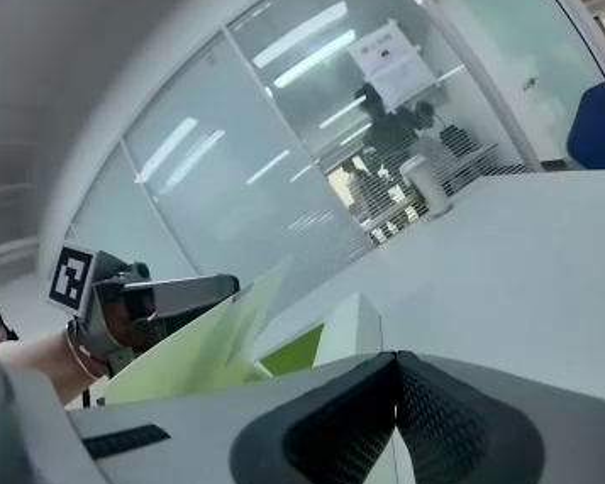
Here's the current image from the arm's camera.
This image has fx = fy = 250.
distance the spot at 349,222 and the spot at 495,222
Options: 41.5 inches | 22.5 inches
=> 41.5 inches
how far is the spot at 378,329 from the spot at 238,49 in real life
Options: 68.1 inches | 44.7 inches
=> 68.1 inches
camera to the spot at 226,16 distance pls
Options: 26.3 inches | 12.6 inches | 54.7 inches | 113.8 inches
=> 54.7 inches
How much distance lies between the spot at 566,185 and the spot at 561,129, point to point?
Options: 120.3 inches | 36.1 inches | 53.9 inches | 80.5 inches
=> 53.9 inches
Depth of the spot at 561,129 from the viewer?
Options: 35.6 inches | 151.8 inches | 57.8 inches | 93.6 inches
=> 35.6 inches
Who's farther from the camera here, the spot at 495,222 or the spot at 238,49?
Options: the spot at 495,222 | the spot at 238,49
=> the spot at 238,49
